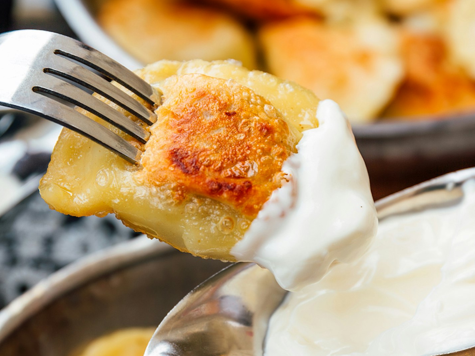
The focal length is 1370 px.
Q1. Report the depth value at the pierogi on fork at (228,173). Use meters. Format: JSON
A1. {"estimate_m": 0.343}

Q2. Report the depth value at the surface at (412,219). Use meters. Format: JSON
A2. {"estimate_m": 0.399}

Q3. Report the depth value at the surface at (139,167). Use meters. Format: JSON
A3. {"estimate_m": 0.349}

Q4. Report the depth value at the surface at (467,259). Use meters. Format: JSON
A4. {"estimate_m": 0.381}

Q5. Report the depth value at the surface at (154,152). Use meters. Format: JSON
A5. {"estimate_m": 0.348}

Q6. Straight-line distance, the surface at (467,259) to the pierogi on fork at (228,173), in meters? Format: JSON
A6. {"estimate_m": 0.078}

